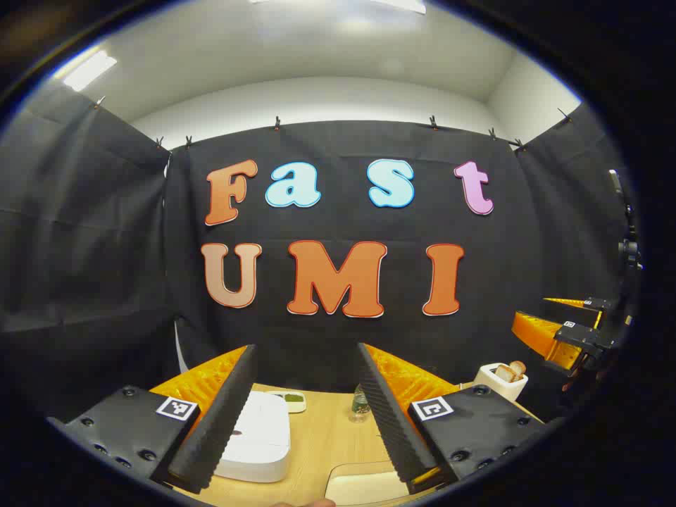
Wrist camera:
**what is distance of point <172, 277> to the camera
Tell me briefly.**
957 mm or so.

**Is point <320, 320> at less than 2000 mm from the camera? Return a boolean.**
True

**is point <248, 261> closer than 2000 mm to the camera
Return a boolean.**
True

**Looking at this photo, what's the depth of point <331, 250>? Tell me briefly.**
828 mm from the camera.

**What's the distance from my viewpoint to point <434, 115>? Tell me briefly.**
Somewhere near 939 mm.

